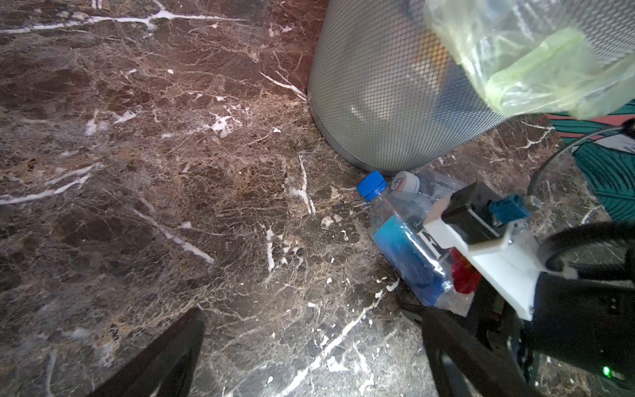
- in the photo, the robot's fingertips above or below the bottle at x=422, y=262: below
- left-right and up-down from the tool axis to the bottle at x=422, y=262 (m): right 0.111, down 0.068
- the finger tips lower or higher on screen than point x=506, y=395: higher
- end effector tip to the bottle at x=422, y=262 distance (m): 0.166
